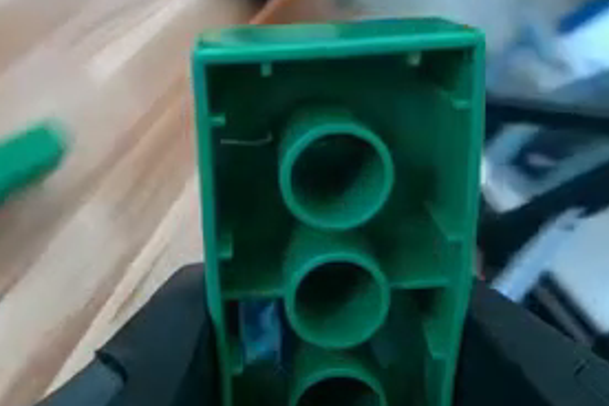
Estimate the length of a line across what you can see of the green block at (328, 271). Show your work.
Physical size ~ 3.1 cm
Endpoints: (207, 277), (472, 264)
Size in the image = sqrt((472 - 207)**2 + (277 - 264)**2) = 265 px
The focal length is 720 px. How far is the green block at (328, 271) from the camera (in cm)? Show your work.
Depth = focal length * physical size / size in the image = 720 * 3.1 / 265 = 8.4 cm
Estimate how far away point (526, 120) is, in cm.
70.3
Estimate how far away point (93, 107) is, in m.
0.47
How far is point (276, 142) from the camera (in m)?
0.09
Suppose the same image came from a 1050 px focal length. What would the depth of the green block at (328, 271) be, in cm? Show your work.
Depth = focal length * physical size / size in the image = 1050 * 3.1 / 265 = 12.3 cm
